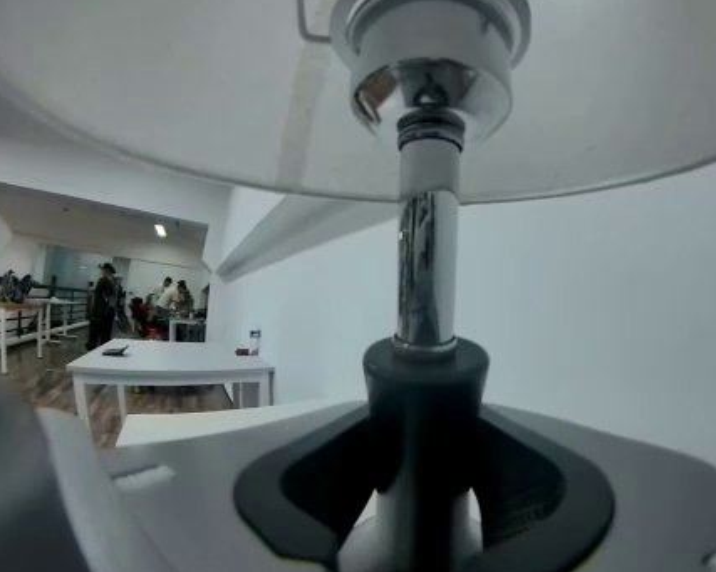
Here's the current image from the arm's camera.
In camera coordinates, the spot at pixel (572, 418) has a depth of 0.257 m.
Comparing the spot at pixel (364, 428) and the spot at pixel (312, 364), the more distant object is the spot at pixel (312, 364).
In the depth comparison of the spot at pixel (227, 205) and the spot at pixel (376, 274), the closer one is the spot at pixel (376, 274).
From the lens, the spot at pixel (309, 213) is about 1.062 m away.
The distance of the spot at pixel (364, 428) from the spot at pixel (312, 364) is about 0.912 m.
